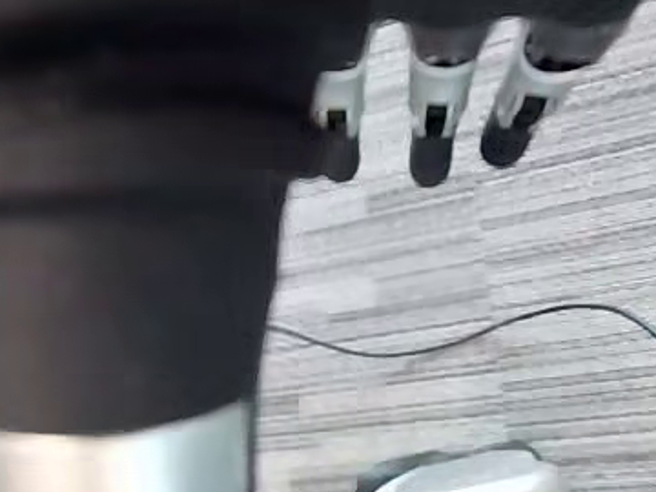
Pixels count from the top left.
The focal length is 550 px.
Between point 576,132 and point 212,334, the one lying at greater depth is point 576,132.
Between point 625,485 and point 305,75, the lens is nearest to point 305,75.
Of point 525,15 and point 416,434, the one nearer the lens is point 525,15.
Point 367,339 has a depth from the camera of 24.8 inches.
The 3D distance between point 305,75 and point 576,132 comes to 24.8 inches.
